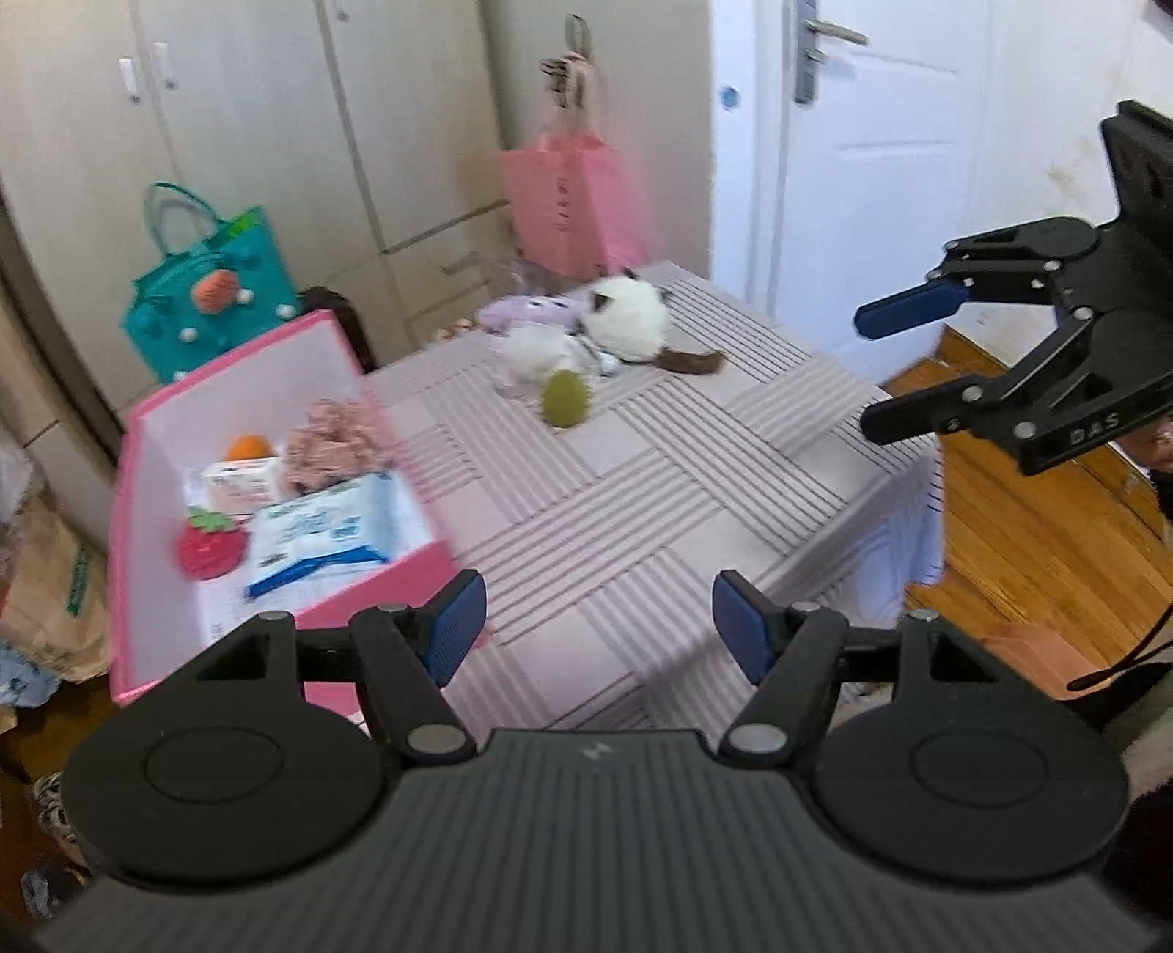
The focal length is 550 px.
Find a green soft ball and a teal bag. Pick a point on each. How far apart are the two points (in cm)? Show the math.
Green soft ball: at (568, 395), depth ≈ 43.2 cm
Teal bag: at (177, 336), depth ≈ 70.6 cm
Difference in the image plane ≈ 69.6 cm
Depth difference = 70.6 - 43.2 = 27.4 cm
Distance = √(difference in the image plane² + depth difference²) = √(69.6² + 27.4²) = 74.8 cm
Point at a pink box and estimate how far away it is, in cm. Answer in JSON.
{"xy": [262, 388], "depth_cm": 41.1}
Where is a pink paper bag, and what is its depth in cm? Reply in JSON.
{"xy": [576, 220], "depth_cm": 93.0}
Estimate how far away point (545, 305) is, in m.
0.510
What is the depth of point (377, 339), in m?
1.209
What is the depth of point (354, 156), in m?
0.924
